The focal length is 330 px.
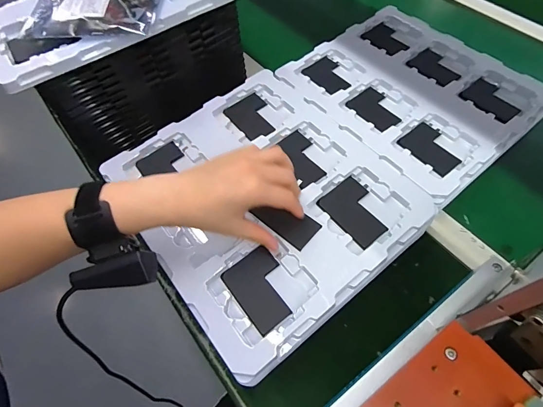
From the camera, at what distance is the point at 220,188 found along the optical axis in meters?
0.297

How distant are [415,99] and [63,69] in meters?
0.462

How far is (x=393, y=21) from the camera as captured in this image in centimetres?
59.6

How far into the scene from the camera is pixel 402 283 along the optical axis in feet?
1.295

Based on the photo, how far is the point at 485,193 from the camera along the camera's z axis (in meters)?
0.455

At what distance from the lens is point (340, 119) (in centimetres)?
47.4

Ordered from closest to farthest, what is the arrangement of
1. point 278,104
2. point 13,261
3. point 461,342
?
point 461,342, point 13,261, point 278,104

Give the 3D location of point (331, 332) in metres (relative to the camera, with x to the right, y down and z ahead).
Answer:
(0.066, 0.144, 0.372)

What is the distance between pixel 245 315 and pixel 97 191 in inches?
7.13

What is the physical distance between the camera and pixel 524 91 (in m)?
0.493

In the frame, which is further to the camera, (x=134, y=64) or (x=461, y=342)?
(x=134, y=64)

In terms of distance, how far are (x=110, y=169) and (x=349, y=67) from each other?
1.300 ft

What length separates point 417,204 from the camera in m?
0.376

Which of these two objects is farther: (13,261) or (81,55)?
(81,55)

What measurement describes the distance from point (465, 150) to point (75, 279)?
0.481 m

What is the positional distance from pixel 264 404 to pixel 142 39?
1.443 feet

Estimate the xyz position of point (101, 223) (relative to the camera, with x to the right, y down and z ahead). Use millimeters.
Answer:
(-143, 17, 281)

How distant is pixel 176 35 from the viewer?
431 mm

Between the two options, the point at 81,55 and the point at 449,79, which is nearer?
the point at 81,55

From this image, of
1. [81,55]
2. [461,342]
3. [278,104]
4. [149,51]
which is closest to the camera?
[461,342]

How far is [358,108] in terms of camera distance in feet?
1.625

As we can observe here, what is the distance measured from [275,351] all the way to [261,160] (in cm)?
17.9

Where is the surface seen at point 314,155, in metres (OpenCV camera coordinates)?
(0.055, -0.062, 0.430)
